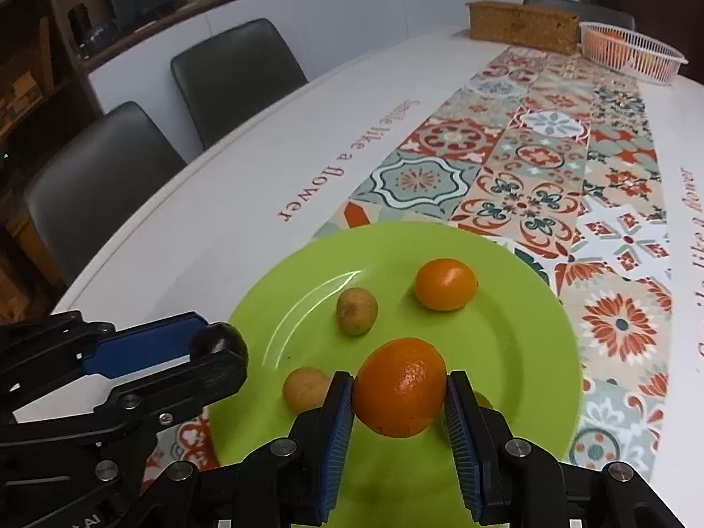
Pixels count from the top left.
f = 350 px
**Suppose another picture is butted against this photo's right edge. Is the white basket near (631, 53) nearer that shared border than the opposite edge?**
yes

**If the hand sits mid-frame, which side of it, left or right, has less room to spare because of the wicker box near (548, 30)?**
right

